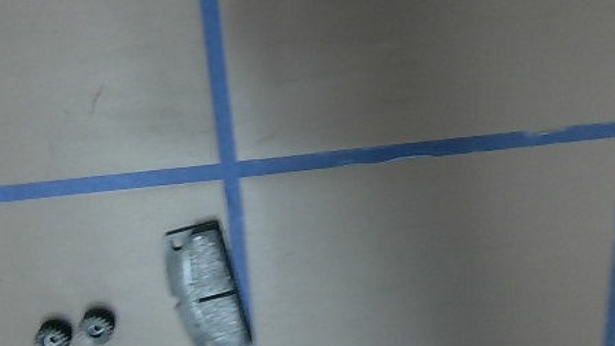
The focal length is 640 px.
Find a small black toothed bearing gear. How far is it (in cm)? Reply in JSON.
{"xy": [52, 338], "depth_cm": 42.7}
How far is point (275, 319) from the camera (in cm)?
43.7
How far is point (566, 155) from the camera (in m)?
0.403
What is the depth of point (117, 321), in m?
0.431
